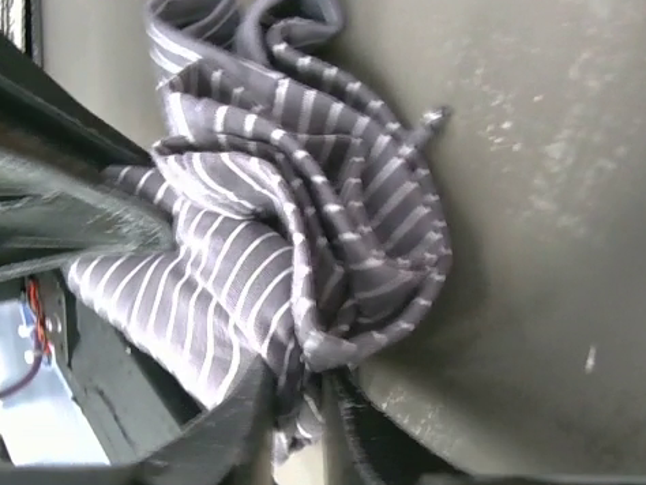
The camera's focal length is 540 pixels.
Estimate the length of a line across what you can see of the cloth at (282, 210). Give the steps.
True span ≈ 7.7 cm
Edge pixels: (162, 107), (415, 324)
Span in the image = √((415 - 162)² + (324 - 107)²) = 333 px
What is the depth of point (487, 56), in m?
0.104
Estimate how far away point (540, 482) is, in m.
0.034
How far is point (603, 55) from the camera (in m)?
0.089
